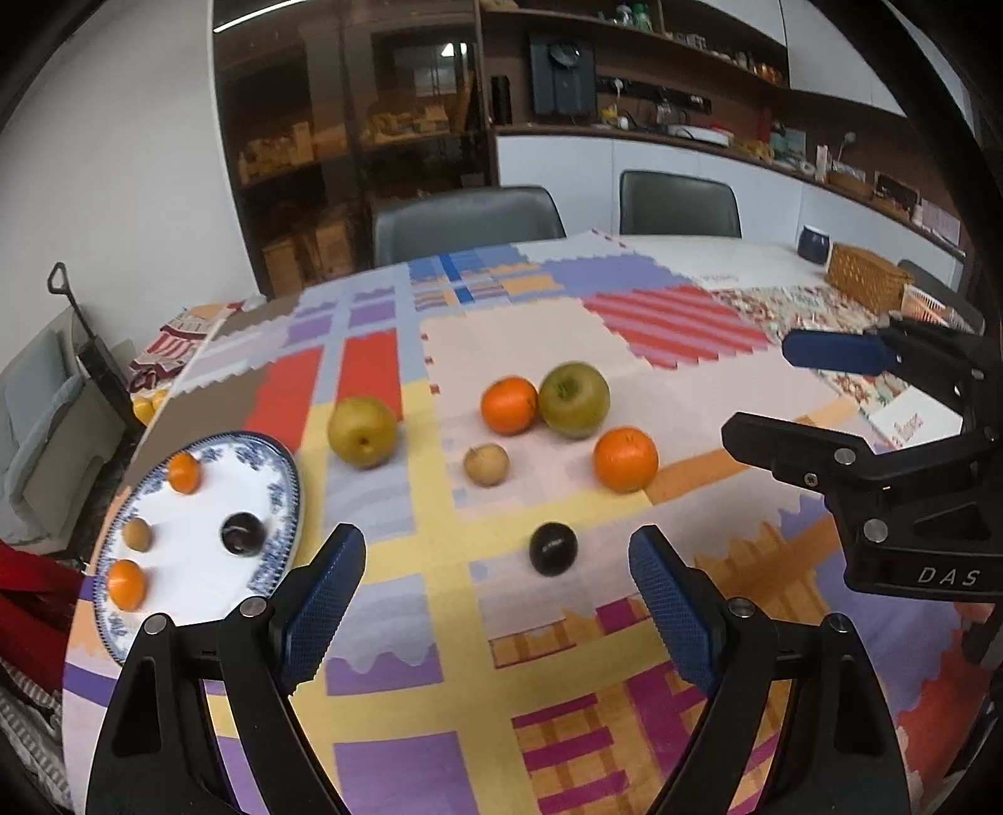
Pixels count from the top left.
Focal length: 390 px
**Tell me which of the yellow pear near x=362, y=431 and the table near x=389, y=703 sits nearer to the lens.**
the table

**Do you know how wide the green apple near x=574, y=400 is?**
0.047 metres

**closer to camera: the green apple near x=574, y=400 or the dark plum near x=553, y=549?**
the dark plum

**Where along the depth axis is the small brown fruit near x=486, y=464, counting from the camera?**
0.229 metres

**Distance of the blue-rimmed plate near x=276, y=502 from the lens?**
0.225 metres

